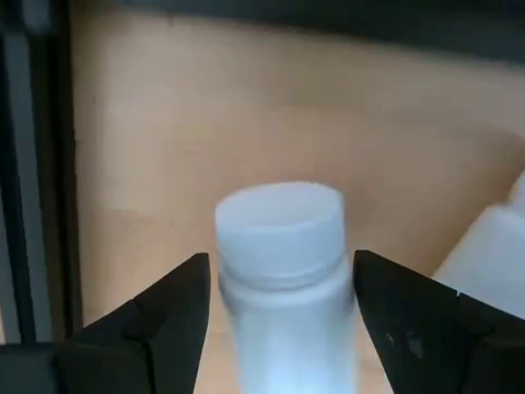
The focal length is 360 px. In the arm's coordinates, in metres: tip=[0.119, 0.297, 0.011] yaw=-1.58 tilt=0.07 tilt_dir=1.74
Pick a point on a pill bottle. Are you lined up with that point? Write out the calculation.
Pill bottle: pixel (279, 275)
Where the gripper would land: (279, 262)
Error right in the image ≈ 0.000 m
Error up in the image ≈ 0.005 m (as if seen from straight overhead; perspective puts the point's pixel below the landing spot)
Image right, in the arm's axes = (cos(yaw), sin(yaw)) = (cos(-1.58), sin(-1.58)) = (-0.009, -1.000)
Image up, in the arm's axes = (-sin(yaw), cos(yaw)) = (1.000, -0.009)
Move = error right × image right + error up × image up = 0.000 × (-0.009, -1.000) + 0.005 × (1.000, -0.009) = (0.005, 0.000) m
New position = tip + move = (0.119, 0.297) + (0.005, 0.000) = (0.124, 0.297) m
Distance to move = √(0.005² + 0.000²) = 0.005 m
Lined up (within 0.02 m)? 0.005 < 0.02, so yes
